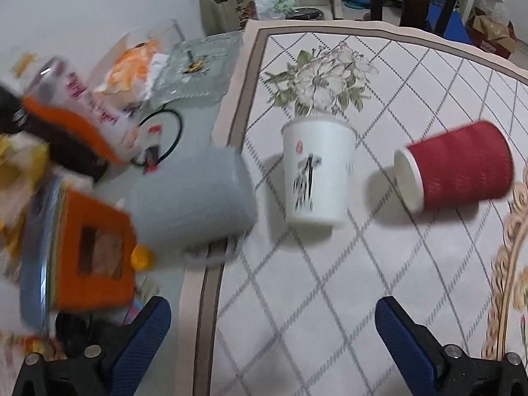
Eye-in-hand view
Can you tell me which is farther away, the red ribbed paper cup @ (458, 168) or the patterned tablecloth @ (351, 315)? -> The patterned tablecloth
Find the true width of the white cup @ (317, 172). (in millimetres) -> 57 millimetres
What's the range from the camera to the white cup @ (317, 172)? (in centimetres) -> 20 centimetres
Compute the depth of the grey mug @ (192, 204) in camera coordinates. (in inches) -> 8 inches
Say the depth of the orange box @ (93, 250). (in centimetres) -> 21 centimetres
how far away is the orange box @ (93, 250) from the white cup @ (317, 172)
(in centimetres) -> 23 centimetres
